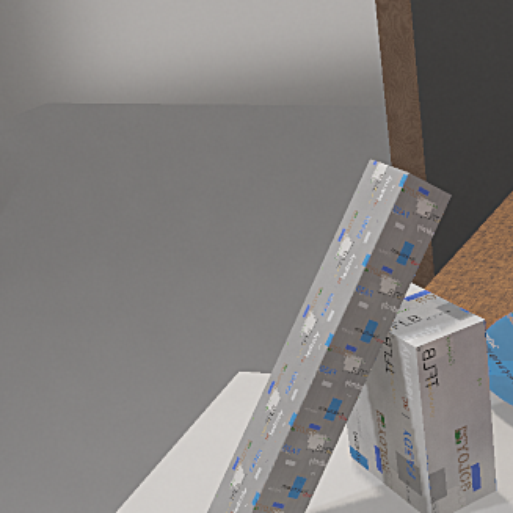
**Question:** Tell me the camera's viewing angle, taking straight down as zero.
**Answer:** Approximately 69°

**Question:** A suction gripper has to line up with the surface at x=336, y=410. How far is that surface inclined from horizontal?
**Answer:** Approximately 90°

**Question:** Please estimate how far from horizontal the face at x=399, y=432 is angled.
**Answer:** Approximately 90°

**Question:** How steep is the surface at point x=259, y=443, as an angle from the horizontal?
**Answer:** Approximately 53°

